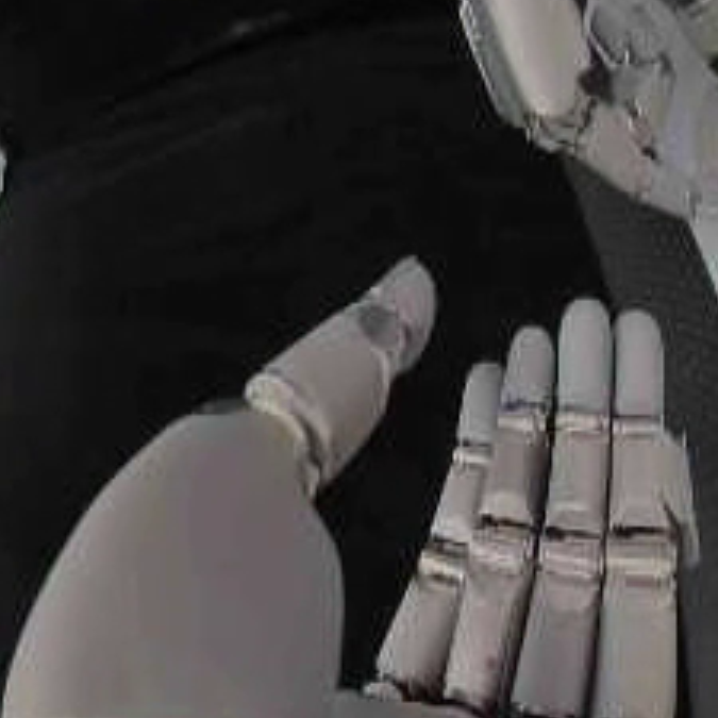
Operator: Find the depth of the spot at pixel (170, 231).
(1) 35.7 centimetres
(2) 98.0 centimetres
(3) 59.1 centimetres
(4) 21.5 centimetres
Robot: 2
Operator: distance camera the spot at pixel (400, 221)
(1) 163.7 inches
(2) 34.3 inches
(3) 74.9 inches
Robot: 2
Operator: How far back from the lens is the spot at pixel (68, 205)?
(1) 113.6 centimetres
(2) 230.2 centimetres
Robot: 1
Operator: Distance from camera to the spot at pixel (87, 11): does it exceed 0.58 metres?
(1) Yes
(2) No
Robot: 1
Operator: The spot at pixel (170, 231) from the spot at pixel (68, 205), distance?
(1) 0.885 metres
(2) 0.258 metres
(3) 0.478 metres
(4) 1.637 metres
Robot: 3
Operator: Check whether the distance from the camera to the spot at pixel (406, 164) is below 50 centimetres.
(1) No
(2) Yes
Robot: 1
